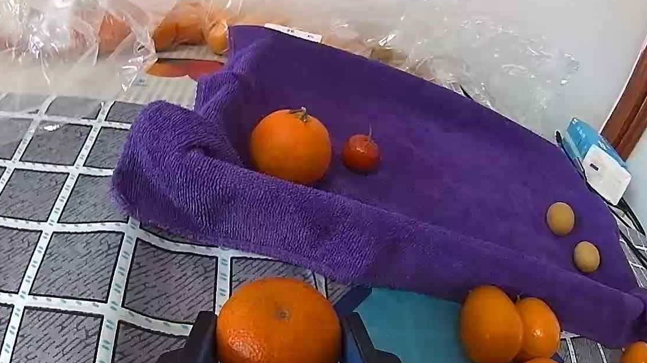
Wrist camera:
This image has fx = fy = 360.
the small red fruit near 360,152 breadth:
2 centimeters
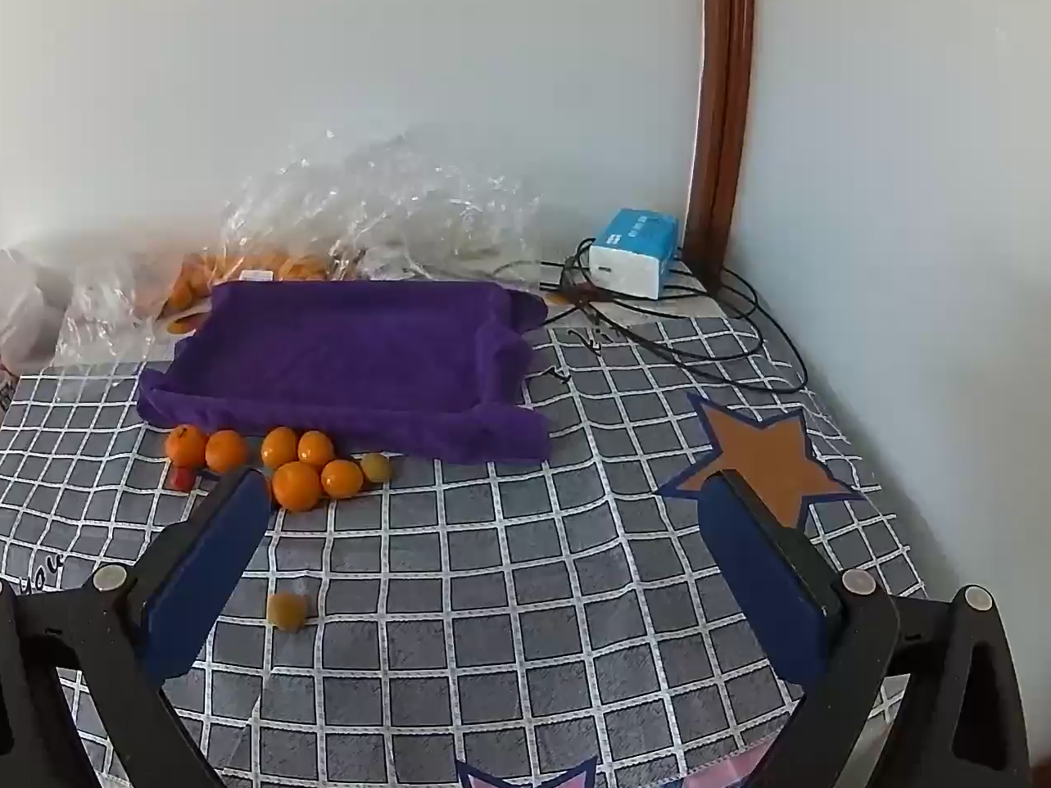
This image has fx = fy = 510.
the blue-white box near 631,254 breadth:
9 centimeters
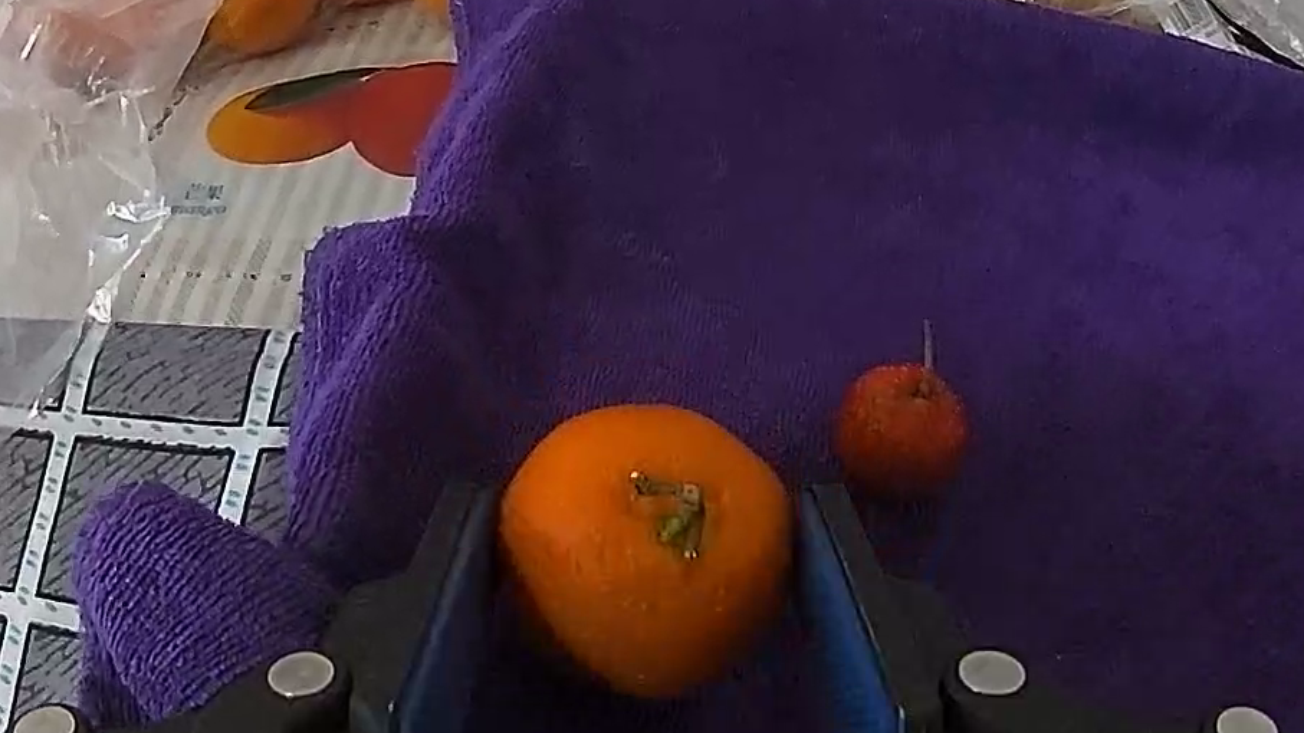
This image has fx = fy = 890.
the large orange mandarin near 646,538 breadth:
4 centimeters
